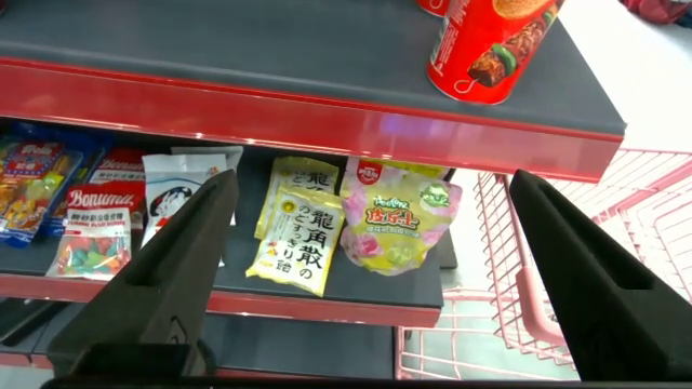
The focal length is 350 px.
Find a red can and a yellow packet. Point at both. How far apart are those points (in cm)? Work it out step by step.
Red can: pixel (493, 28), depth: about 21.5 cm
Yellow packet: pixel (306, 223), depth: about 63.4 cm
Offset in the image plane: about 21.9 cm
Depth offset = 63.4 - 21.5 = 41.9 cm
Straight-line distance = sqrt(offset in the image plane^2 + depth offset^2) = sqrt(21.9^2 + 41.9^2) = 47.3 cm
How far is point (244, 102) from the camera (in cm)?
25.0
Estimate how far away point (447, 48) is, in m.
0.243
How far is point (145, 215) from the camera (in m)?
0.610
